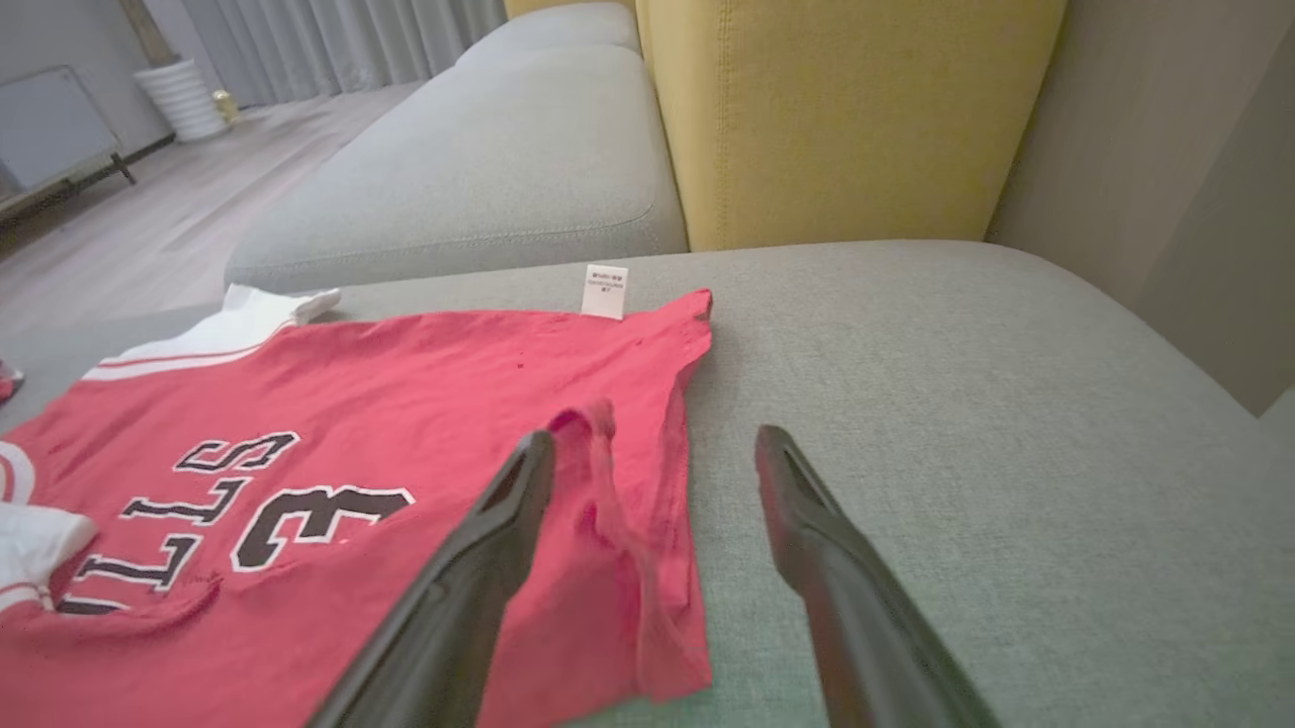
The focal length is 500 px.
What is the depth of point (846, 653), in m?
0.066
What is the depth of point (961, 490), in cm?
21.3
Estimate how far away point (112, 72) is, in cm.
233.0
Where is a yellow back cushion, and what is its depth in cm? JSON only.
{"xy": [847, 104], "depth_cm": 41.3}
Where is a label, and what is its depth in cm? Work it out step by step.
Position in the image: (604, 276)
Opposite edges: (602, 316), (607, 266)
Size in pixels = √((607 - 602)² + (316 - 266)²) = 50 px
Real size ≈ 3.0 cm
Distance = focal length × real size / size in pixels = 500 × 3.0 / 50 = 30.0 cm
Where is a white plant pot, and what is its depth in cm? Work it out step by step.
Position in the image: (173, 84)
Opposite edges: (162, 111), (206, 88)
Size in pixels = √((206 - 162)² + (111 - 88)²) = 50 px
Real size ≈ 25.9 cm
Distance = focal length × real size / size in pixels = 500 × 25.9 / 50 = 259.0 cm
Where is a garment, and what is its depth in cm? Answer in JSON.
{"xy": [271, 451], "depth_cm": 24.5}
